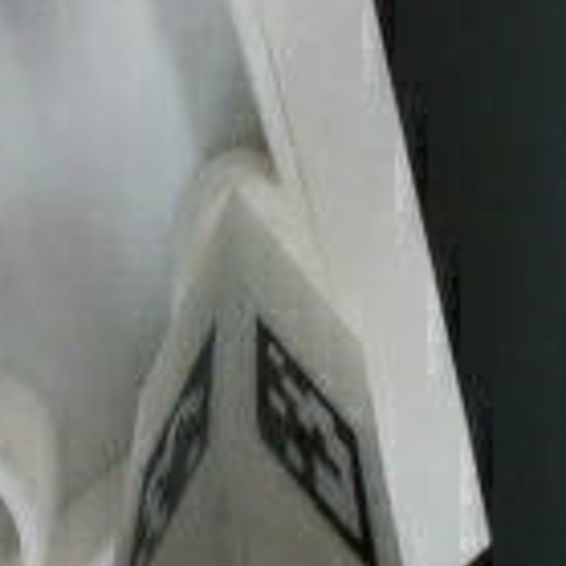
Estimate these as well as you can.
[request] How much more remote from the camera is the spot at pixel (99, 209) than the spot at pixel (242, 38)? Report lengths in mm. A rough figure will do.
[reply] Around 27 millimeters
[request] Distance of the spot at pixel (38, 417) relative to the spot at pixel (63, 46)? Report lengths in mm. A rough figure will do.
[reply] Around 52 millimeters
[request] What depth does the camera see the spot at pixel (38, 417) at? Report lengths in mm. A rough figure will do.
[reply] Around 157 millimeters
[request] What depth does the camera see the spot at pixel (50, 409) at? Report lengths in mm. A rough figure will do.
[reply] Around 160 millimeters
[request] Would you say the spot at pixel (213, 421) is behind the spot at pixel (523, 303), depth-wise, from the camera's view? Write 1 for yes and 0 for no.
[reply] 0
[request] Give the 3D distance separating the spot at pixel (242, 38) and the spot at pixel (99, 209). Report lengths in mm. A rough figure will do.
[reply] Around 49 millimeters
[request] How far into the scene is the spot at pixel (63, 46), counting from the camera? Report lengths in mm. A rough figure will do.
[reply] Around 147 millimeters
